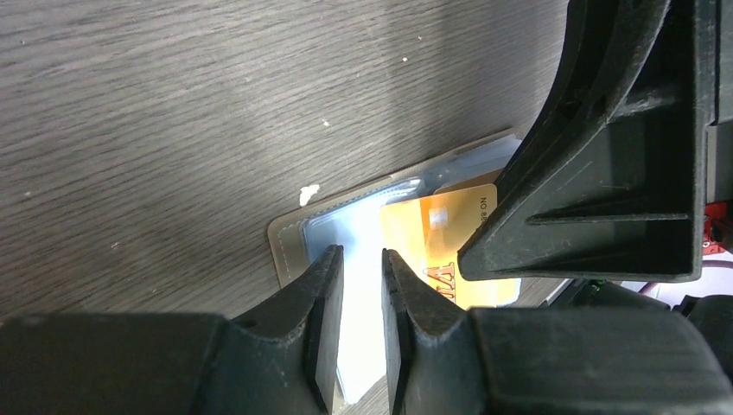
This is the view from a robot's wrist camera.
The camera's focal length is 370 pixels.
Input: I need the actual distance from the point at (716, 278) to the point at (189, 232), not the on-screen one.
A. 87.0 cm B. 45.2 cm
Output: B. 45.2 cm
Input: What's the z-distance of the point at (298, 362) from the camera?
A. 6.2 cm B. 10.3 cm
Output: A. 6.2 cm
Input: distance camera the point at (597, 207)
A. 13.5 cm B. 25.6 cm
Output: A. 13.5 cm
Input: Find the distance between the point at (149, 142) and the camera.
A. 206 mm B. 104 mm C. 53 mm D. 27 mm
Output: B. 104 mm
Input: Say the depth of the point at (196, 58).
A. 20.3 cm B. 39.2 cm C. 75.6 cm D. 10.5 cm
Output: D. 10.5 cm
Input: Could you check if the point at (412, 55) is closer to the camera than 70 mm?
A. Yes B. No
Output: B. No
